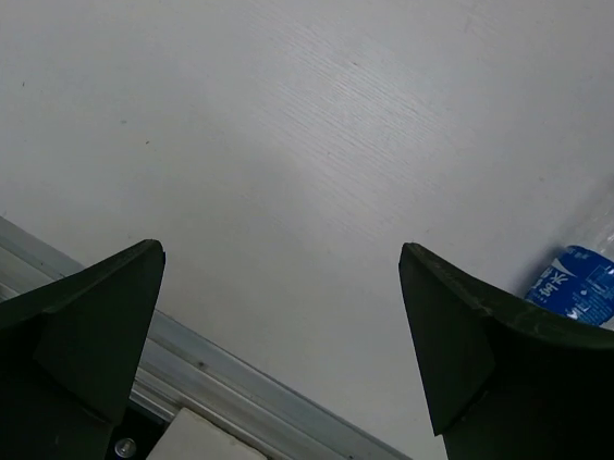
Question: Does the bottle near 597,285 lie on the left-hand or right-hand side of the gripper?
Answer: Right, that's it.

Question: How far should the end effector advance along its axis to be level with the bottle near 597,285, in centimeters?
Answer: About 9.3 cm along the axis.

